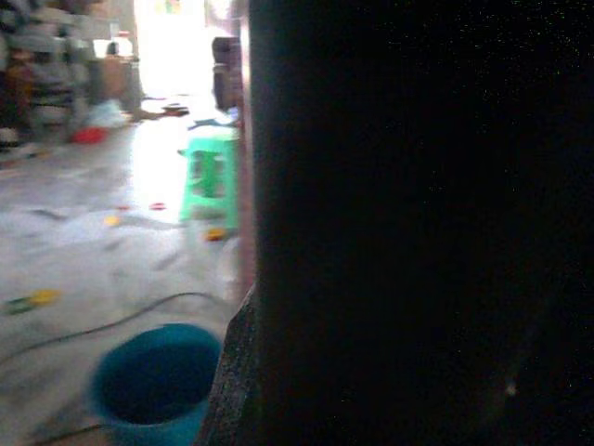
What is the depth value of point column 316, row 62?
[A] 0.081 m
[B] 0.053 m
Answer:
[B]
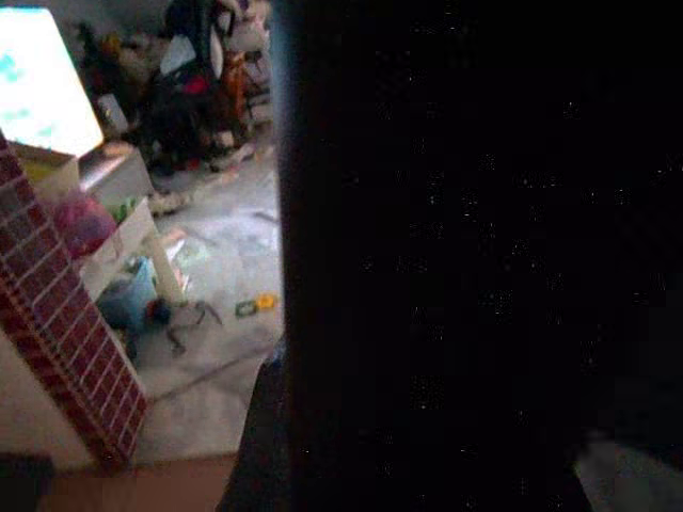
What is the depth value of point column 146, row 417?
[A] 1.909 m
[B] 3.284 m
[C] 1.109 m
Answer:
[C]
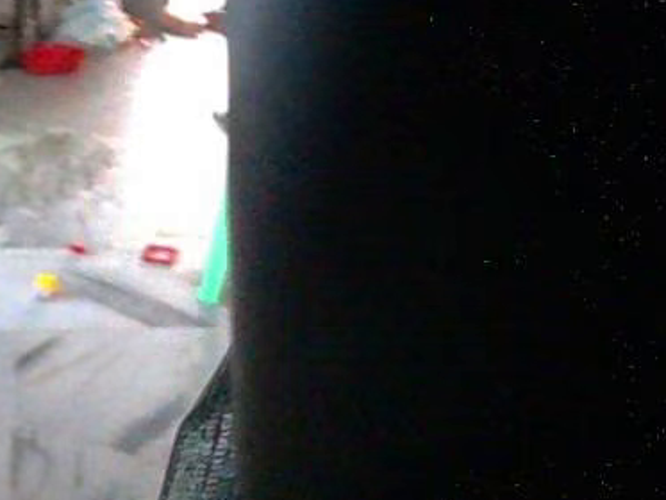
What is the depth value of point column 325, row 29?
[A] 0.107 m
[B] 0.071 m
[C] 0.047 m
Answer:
[C]
